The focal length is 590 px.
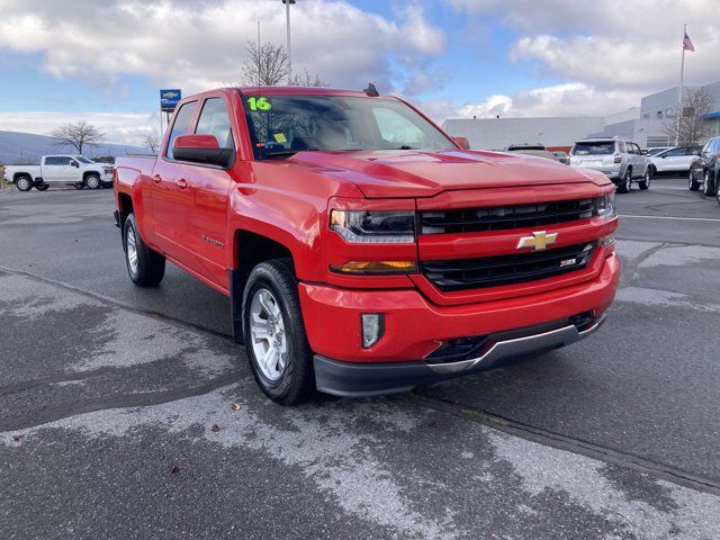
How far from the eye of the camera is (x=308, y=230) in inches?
111

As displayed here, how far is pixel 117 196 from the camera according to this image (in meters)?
6.73

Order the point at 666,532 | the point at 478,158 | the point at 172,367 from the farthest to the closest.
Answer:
1. the point at 172,367
2. the point at 478,158
3. the point at 666,532

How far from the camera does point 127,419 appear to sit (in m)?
3.32

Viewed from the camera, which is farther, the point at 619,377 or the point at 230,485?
the point at 619,377

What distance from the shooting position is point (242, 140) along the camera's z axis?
3.79 meters

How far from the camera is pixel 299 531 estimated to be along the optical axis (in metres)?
2.32

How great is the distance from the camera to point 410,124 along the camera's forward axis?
4.63 m

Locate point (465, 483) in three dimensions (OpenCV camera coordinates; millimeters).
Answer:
(473, 959, 2637)

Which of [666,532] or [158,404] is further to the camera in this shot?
[158,404]

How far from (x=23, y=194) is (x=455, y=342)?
103 ft

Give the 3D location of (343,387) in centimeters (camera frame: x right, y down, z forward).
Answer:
(-8, 56, 281)

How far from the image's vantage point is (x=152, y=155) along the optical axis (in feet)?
19.6

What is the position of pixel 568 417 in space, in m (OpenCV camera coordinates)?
(1.15, 0.82, 3.24)

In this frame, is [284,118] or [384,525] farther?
[284,118]

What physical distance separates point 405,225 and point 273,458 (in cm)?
130

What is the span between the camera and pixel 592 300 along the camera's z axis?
3211mm

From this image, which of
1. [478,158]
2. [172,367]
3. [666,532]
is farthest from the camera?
[172,367]

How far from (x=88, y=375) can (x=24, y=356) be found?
2.55ft

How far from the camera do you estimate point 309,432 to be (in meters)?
3.13

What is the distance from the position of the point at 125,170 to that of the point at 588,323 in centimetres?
499

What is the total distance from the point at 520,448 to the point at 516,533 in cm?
67

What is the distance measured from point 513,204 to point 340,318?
101 centimetres
